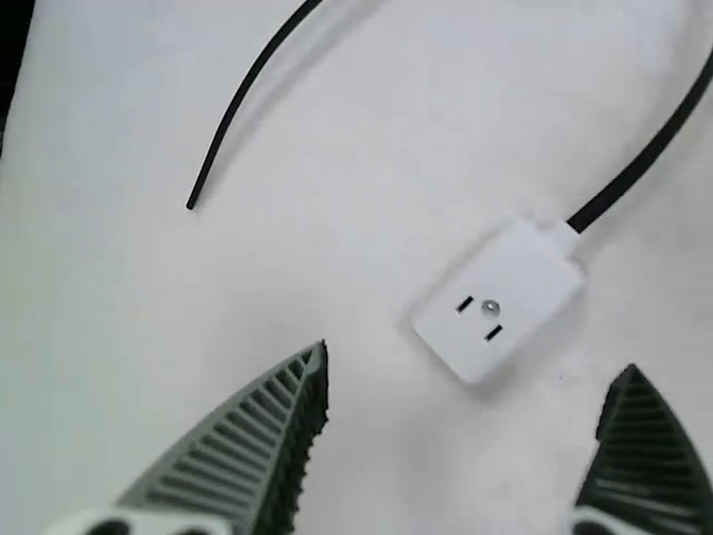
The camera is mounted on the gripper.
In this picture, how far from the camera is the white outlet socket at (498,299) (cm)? Looks like 14.7 cm.
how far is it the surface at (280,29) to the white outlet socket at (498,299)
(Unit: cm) approx 12.0 cm
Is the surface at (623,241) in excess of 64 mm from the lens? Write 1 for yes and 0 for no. 1
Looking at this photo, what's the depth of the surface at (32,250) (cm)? Estimated at 26.2 cm.
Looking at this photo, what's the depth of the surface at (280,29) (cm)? The camera is 17.9 cm from the surface at (280,29).
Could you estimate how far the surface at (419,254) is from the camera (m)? Roughly 0.177 m from the viewpoint.
